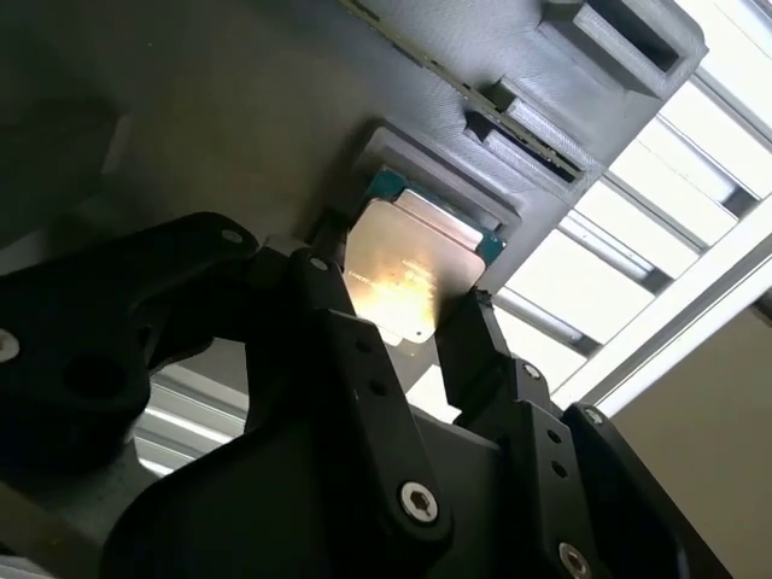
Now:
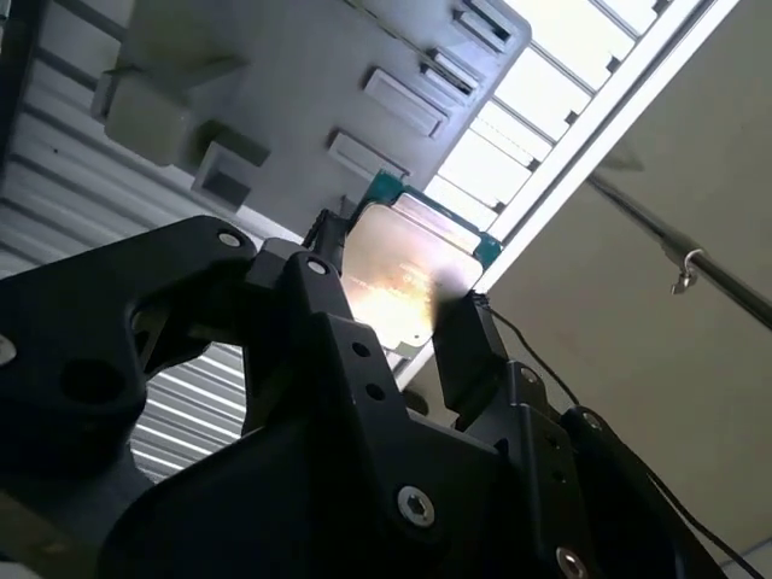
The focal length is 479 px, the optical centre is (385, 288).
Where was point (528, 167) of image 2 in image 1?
[651, 285]
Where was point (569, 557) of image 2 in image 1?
on the gripper
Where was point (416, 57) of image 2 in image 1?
[460, 100]
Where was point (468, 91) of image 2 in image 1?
[569, 172]
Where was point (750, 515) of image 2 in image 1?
out of view
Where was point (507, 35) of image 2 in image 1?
[670, 57]
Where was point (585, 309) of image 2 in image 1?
hidden
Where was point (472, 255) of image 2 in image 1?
moved
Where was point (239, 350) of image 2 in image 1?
hidden
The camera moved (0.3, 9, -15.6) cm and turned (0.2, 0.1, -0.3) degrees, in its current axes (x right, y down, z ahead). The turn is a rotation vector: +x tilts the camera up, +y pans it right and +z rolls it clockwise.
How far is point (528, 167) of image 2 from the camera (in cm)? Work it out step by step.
Same point in image 1: (651, 285)
Lens distortion: small
Without the rotation = (651, 285) rotated by (-0.2, -0.1, 0.3) degrees = (650, 288)
Shift in x = 650 − 528 = 122 px
Pixels from centre = 650 − 385 = 265 px
Depth = (focal length × move right − pixels from centre × move ahead) ÷ shift = (479 × 0.3 − 265 × (-15.6)) ÷ 122 = (143.7 − (-4134)) ÷ 122 = 4277.7 ÷ 122 = 35.1 cm
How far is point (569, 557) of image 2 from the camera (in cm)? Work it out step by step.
Same point in image 1: it moves with the camera, so can't triangulate
Depth ≈ 6.7 cm
